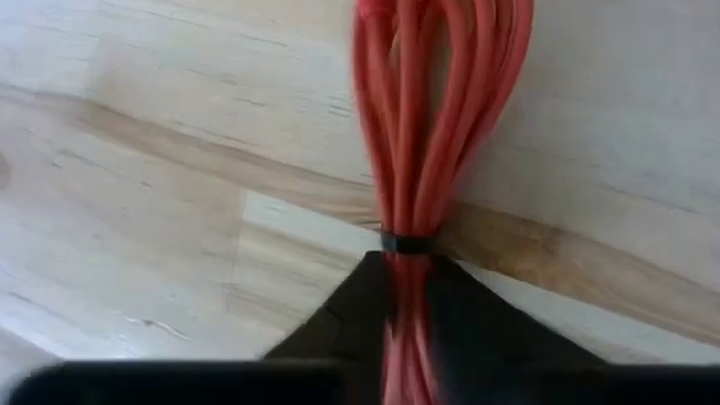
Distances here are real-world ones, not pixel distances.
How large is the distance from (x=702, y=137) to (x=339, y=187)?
7.7 centimetres

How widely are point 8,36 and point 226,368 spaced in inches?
6.03

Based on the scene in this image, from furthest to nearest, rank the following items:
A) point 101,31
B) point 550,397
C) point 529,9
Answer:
1. point 101,31
2. point 529,9
3. point 550,397

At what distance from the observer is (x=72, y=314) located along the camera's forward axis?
5.97 inches

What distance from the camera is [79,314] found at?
0.15 metres

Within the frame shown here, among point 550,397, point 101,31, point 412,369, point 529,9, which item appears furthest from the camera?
point 101,31

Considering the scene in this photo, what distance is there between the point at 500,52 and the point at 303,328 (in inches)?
2.53

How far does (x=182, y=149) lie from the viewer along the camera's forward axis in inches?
4.79

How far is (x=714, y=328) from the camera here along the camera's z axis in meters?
0.09

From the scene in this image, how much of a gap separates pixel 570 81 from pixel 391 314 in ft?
0.21

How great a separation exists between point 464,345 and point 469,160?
3.9 cm

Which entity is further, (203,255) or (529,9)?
(203,255)

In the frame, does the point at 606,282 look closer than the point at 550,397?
No

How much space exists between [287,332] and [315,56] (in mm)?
75

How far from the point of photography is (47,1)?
12.7cm

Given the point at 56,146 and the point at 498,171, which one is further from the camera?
the point at 56,146

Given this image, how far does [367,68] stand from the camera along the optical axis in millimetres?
94

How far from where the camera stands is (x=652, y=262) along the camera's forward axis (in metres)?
0.09

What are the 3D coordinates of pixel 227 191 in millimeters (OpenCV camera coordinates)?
(-36, -3, 120)

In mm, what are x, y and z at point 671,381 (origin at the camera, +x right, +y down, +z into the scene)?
(26, 15, 34)

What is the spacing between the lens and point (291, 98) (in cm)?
10.8

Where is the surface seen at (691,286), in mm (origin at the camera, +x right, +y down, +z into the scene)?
(69, 17, 86)

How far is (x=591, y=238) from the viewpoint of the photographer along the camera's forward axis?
91 millimetres
